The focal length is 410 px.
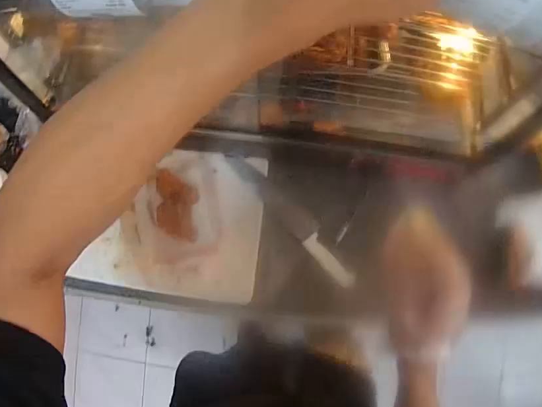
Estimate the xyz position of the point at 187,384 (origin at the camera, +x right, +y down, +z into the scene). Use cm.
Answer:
(-14.3, 31.9, 65.4)

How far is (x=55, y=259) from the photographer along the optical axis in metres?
0.218

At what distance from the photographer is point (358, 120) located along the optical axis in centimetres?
72.2

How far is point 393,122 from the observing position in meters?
0.714

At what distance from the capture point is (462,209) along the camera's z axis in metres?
0.760

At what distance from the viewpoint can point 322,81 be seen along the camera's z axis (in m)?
0.709

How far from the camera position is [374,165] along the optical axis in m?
0.748

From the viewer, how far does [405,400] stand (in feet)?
1.193

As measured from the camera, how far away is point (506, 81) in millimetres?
603

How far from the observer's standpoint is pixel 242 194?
82.0cm
